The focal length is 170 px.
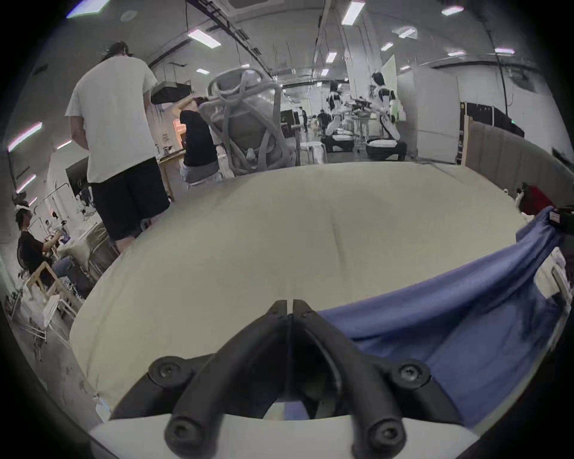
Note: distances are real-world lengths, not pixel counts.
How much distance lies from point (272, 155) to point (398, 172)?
2.616 feet

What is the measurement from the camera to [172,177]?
1.891 m

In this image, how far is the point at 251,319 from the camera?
0.253 m

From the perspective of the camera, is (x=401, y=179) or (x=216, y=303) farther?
(x=401, y=179)

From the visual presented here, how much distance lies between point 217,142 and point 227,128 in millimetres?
196

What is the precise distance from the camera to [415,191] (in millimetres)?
514

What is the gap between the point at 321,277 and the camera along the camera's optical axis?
0.306 meters

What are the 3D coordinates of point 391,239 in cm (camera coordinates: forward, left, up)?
(35.0, -24.1, -2.1)

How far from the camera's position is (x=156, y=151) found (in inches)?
28.68

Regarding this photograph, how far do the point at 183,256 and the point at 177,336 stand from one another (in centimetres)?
24.8

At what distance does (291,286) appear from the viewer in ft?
0.985

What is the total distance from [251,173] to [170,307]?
0.980 meters

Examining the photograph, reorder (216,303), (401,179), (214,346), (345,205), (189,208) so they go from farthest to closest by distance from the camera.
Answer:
(189,208) → (401,179) → (345,205) → (216,303) → (214,346)

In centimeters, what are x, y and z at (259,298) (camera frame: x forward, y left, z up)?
(28.7, 4.9, -12.2)

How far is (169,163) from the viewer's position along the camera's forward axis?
68.82 inches

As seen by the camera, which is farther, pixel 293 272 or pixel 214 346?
pixel 293 272

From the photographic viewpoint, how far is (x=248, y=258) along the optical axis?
380mm

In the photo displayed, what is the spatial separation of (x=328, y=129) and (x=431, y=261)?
3.624 meters

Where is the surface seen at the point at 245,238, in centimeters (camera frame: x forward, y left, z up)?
(44.9, 11.2, -2.3)

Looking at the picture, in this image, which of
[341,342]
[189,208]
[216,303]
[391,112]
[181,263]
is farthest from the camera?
[391,112]

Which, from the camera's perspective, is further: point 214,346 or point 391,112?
point 391,112

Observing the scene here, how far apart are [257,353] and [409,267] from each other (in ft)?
1.093

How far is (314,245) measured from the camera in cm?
38.2
